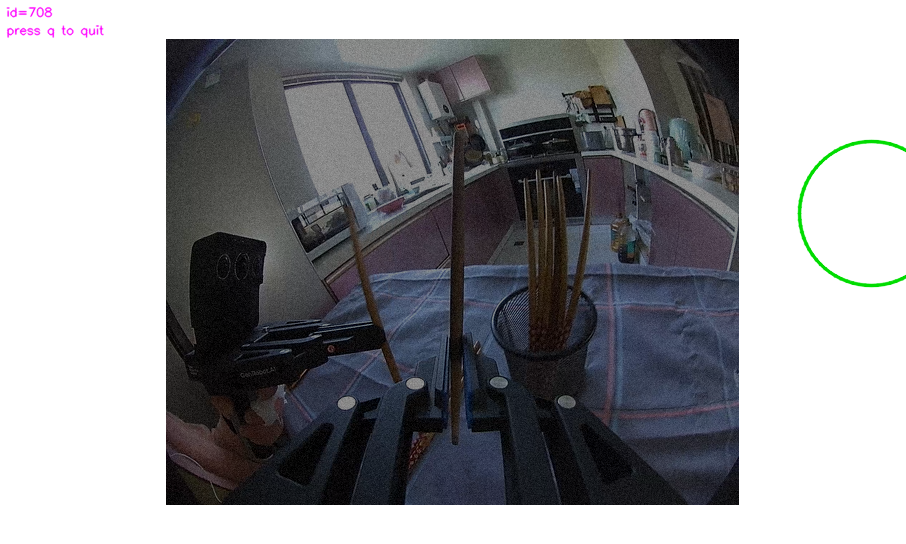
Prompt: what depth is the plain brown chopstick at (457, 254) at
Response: 0.10 m

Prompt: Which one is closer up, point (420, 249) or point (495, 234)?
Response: point (420, 249)

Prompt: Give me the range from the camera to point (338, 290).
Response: 0.73 m

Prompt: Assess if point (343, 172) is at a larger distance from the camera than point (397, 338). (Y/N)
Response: Y

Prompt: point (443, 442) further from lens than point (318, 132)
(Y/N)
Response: N

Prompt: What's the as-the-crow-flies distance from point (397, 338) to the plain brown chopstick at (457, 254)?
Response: 0.29 m

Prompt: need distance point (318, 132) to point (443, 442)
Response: 1.90 m

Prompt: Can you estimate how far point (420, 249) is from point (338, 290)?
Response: 0.51 m

